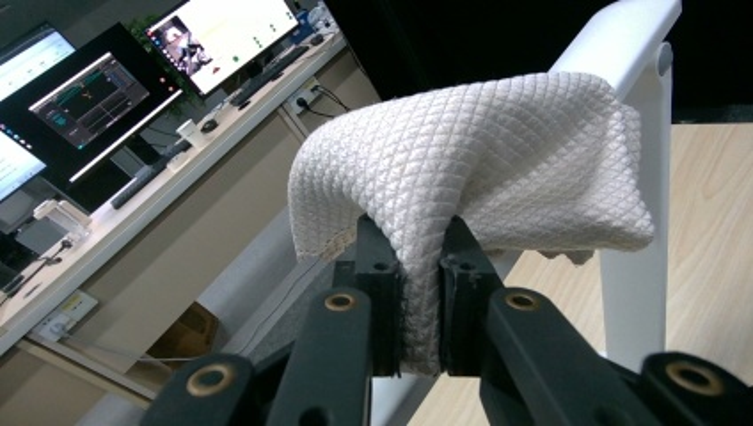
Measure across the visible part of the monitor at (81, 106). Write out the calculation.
Physical size: about 59.3 cm
Endpoints: (31, 151), (144, 52)
Size in the image = sqrt((144 - 31)^2 + (151 - 52)^2) = 150 px
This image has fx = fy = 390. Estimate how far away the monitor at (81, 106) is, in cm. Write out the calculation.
Distance from the camera = focal length * physical size / size in the image = 390 * 59.3 / 150 = 154.2 cm
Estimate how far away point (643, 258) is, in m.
0.233
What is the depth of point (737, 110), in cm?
106.4
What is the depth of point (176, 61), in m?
1.726
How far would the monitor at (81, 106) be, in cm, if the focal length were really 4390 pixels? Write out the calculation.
Distance from the camera = focal length * physical size / size in the image = 4390 * 59.3 / 150 = 1735.5 cm
